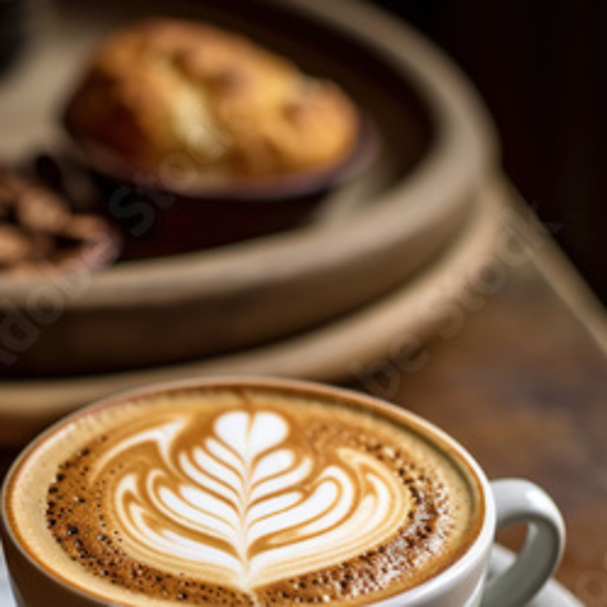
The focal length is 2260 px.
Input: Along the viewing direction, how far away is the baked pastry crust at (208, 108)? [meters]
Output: 0.744
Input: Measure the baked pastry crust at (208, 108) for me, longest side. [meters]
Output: 0.093
